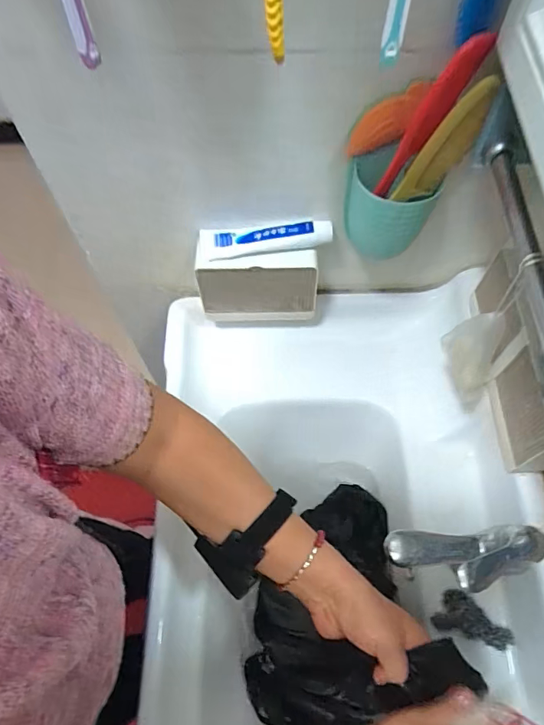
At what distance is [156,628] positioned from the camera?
480 mm

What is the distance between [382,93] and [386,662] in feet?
1.72

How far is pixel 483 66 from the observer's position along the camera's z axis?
0.43 meters

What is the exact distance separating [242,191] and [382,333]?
28.2 cm

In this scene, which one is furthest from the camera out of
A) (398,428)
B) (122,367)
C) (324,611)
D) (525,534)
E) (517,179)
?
(398,428)

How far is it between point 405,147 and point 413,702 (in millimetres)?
521

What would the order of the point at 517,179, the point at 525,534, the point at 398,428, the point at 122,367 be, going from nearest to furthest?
the point at 122,367
the point at 525,534
the point at 517,179
the point at 398,428

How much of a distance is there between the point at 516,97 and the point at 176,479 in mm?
440

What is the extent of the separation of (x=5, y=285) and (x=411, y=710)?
41.6 centimetres

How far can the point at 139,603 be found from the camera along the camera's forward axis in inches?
34.91

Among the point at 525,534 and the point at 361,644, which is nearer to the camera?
the point at 361,644

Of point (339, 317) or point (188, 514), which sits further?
point (339, 317)

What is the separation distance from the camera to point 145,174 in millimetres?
572

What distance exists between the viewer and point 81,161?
554mm

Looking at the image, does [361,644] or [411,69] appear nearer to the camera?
[361,644]

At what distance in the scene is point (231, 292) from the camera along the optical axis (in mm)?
632

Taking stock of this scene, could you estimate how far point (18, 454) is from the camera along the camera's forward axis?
25.7cm

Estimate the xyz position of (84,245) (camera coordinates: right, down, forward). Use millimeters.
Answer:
(-248, -145, 636)

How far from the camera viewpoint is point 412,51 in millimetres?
455

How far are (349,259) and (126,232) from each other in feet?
1.02

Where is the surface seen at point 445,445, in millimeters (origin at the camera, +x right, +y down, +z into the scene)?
(248, 124, 615)

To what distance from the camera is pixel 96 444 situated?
0.30 metres

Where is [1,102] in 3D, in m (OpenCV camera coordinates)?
(-0.263, -0.244, 0.496)
